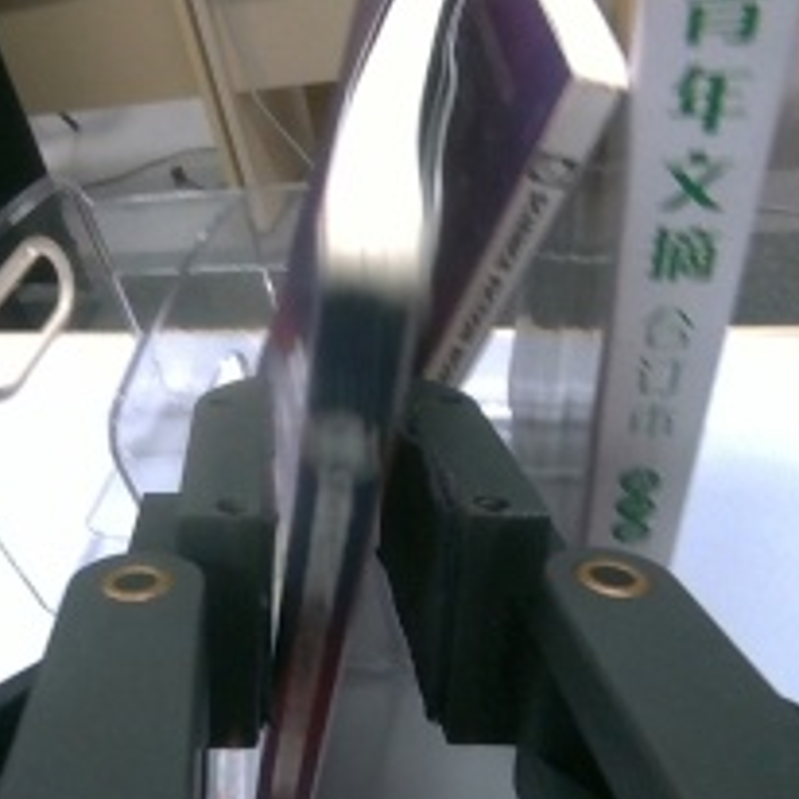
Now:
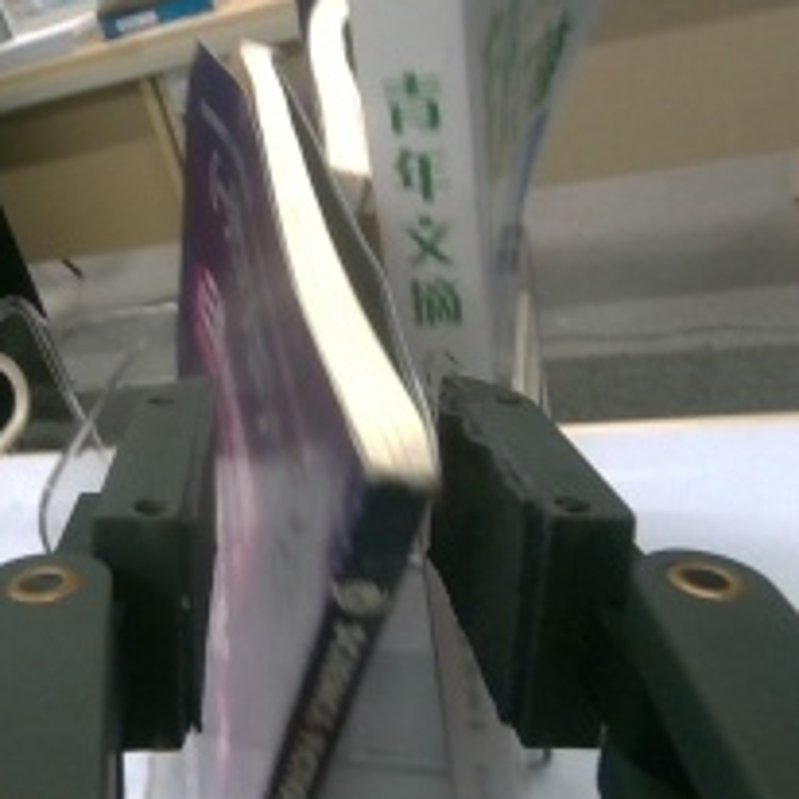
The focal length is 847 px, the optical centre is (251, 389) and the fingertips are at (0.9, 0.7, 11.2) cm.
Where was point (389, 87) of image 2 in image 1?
out of view
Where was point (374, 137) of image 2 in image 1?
[651, 45]
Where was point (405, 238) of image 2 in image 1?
[664, 176]
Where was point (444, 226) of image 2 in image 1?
[721, 165]
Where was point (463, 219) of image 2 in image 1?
[750, 157]
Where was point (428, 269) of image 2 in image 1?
[684, 215]
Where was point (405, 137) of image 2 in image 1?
[700, 49]
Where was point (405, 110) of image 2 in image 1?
[710, 14]
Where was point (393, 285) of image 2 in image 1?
[631, 232]
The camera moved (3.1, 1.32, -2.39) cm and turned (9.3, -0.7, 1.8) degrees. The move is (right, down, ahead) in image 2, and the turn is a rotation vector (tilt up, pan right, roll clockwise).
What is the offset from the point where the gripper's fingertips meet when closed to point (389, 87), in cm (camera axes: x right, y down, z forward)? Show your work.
Same point in image 1: out of view, so can't triangulate
Depth ≈ 12.7 cm
Right of the camera = (x − centre x) × depth ÷ focal length = (389 − 251) × 12.7 ÷ 847 = 2.1 cm
Down from the camera = (y − centre y) × depth ÷ focal length = (87 − 389) × 12.7 ÷ 847 = -4.5 cm
Offset = (right, down, depth) − fingertips = (2.1, -4.5, 12.7) − (0.9, 0.7, 11.2) = (1.2, -5.2, 1.5) cm
Would the fingertips close on that exact spot? no
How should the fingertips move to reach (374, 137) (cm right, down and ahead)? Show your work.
Same point in image 1: (651, 45)
Lens distortion: small
Corrected for the turn = (651, 45) rotated by (-9.3, 0.7, -1.8) degrees = (634, 183)
Shift in x = 634 − 374 = 260 px
Pixels from centre = 634 − 251 = 383 px
Depth = (focal length × move right − pixels from centre × move ahead) ÷ shift = (847 × 3.1 − 383 × (-2.39)) ÷ 260 = (2625.7 − (-915.37)) ÷ 260 = 3541.07 ÷ 260 = 13.6 cm
Right of the camera = (x − centre x) × depth ÷ focal length = (374 − 251) × 13.6 ÷ 847 = 2.0 cm
Down from the camera = (y − centre y) × depth ÷ focal length = (137 − 389) × 13.6 ÷ 847 = -4.0 cm
Offset = (right, down, depth) − fingertips = (2.0, -4.0, 13.6) − (0.9, 0.7, 11.2) = (1.1, -4.7, 2.4) cm
Would the fingertips close on that exact spot? no
